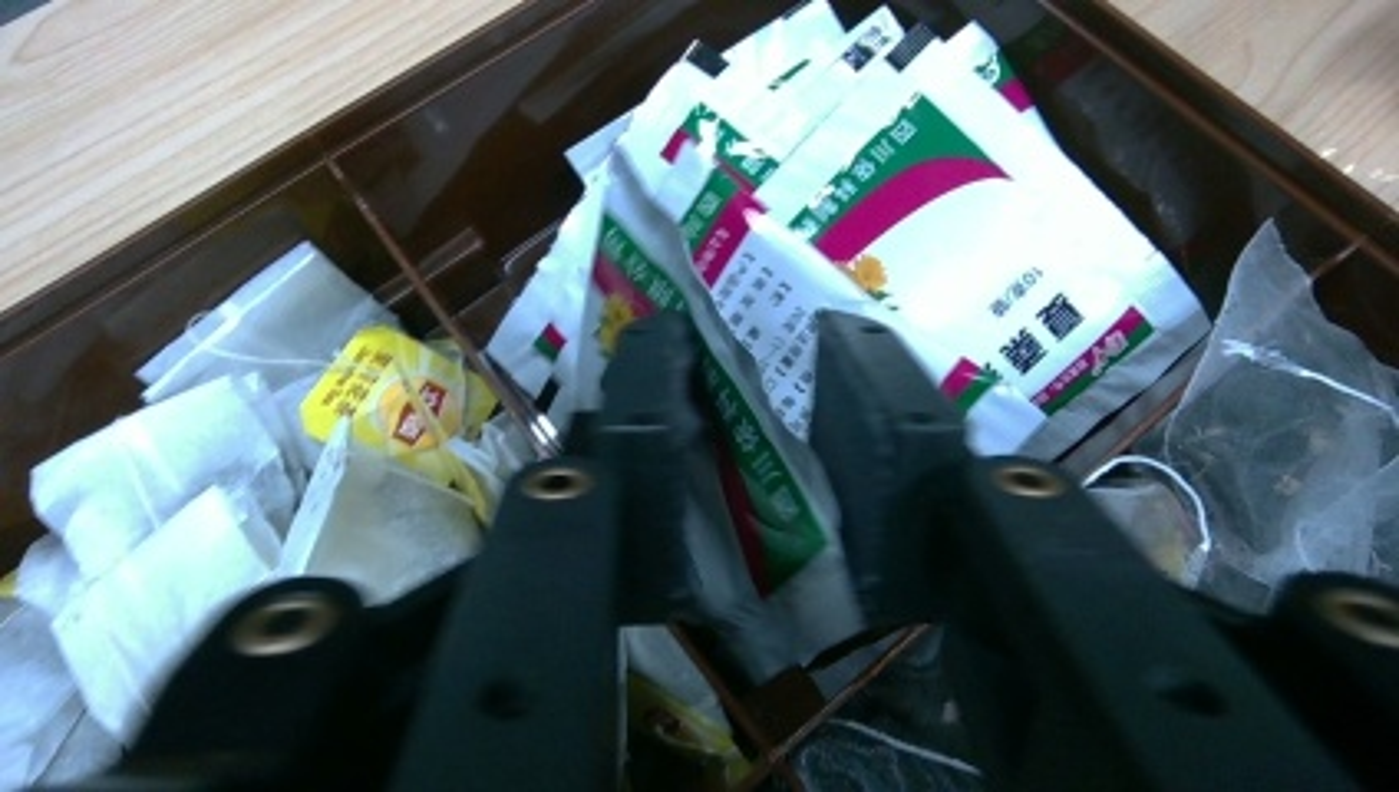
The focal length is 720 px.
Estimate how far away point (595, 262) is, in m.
0.154
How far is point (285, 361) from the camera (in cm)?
13.4
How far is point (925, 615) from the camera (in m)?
0.087
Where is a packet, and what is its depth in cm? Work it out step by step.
Pixel: (275, 331)
Edge pixels: (232, 297), (285, 385)
Size in the image = √((285 − 232)² + (385 − 297)²) = 103 px
Physical size ≈ 1.9 cm
Distance = focal length × physical size / size in the image = 720 × 1.9 / 103 = 13.3 cm
